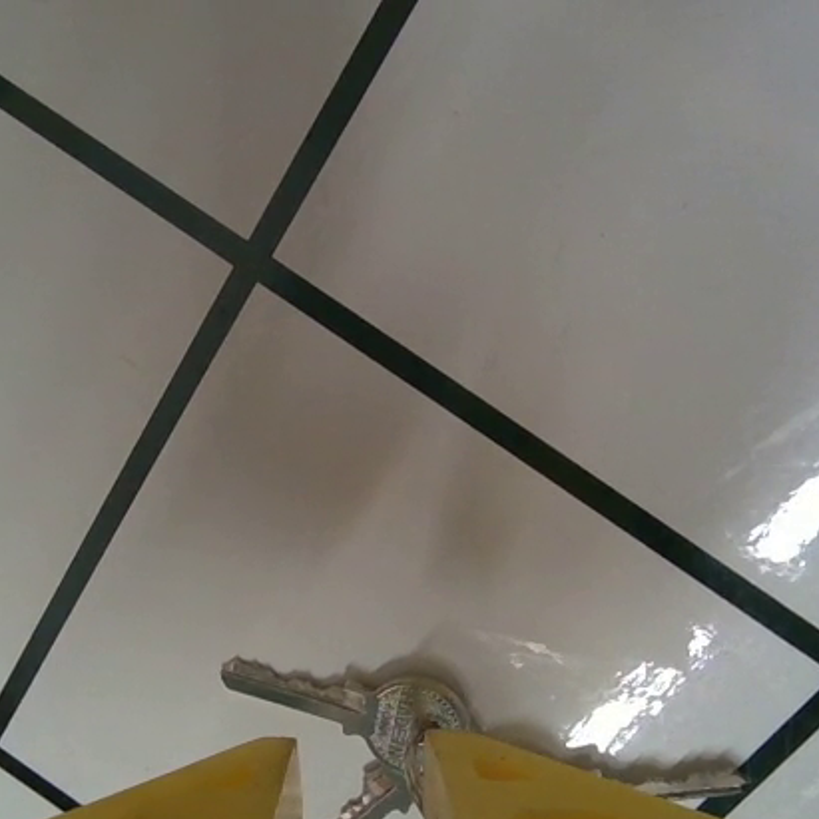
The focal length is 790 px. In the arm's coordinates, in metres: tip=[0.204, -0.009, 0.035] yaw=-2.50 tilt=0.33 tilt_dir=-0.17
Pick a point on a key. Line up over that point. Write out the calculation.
Key: at (385, 796)
Where the gripper would land: (400, 668)
Offset right in the picture ≈ -0.002 m
Offset up in the picture ≈ -0.023 m
Picture right, in the arm's axes = (cos(yaw), sin(yaw)) = (cos(-2.50), sin(-2.50)) = (-0.801, -0.598)
Picture up, in the arm's axes = (-sin(yaw), cos(yaw)) = (0.598, -0.801)
Move = offset right × picture right + offset up × picture up = -0.002 × (-0.801, -0.598) + (-0.023) × (0.598, -0.801) = (-0.012, 0.020) m
New position = tip + move = (0.204, -0.009) + (-0.012, 0.020) = (0.192, 0.011) m
Length of the move = √((-0.012)² + 0.020²) = 0.023 m
Lined up before moving (within 0.02 m)? 0.023 ≥ 0.02, so no
